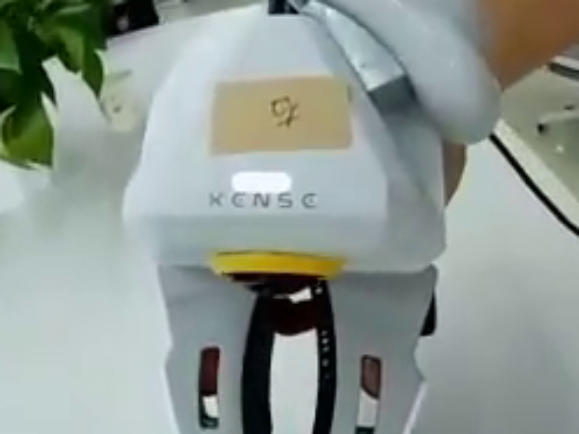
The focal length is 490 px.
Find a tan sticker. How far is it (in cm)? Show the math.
Location: (264, 115)
Opposite edges: (214, 117), (349, 111)
Apparent size = sqrt((349 - 214)^2 + (117 - 111)^2) = 135 px
Real size: about 2.5 cm
Distance from the camera = focal length * real size / apparent size = 490 * 2.5 / 135 = 9.1 cm
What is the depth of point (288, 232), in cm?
8.8
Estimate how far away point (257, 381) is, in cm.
16.1
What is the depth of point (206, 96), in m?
0.090
